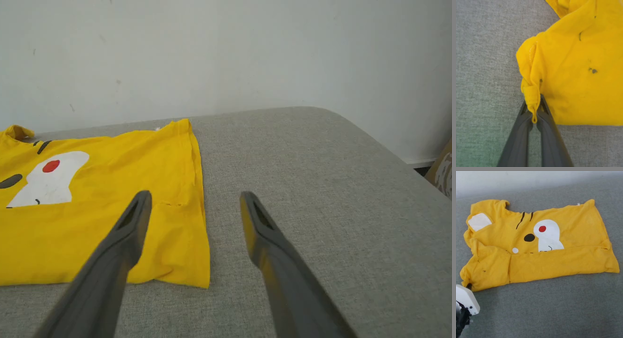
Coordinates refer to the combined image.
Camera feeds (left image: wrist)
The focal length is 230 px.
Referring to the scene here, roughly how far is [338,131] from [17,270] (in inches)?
17.18

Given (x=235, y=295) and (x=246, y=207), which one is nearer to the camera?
(x=246, y=207)

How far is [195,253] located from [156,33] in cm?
44.5

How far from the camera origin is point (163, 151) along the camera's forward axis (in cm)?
31.1

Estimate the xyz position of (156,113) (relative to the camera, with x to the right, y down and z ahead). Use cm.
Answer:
(-17.3, -13.8, 55.7)

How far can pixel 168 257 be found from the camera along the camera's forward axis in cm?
18.5

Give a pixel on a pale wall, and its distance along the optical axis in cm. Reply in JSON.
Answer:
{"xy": [198, 47], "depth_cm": 48.3}

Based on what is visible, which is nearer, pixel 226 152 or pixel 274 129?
pixel 226 152

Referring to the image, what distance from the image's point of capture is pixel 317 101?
2.010ft

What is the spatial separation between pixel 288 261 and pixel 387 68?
26.89 inches

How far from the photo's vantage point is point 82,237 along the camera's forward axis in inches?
7.74

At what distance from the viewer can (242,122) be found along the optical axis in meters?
0.415

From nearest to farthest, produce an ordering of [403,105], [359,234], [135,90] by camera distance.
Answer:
[359,234]
[135,90]
[403,105]

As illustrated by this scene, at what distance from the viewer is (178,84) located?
52.2 centimetres

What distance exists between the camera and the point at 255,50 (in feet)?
1.668

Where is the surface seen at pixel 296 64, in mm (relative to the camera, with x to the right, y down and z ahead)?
(157, -237, 544)

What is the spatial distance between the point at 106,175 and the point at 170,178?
7.9cm

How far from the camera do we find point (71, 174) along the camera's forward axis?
0.868 feet
